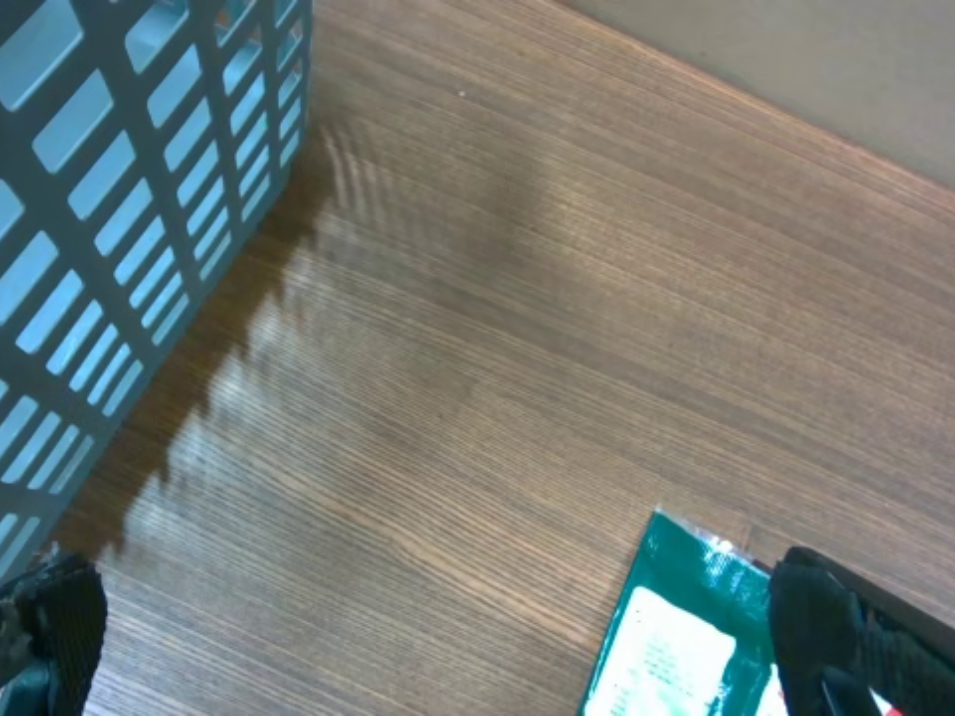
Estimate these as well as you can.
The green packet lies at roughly 11.9 inches from the camera.
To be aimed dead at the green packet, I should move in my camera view down.
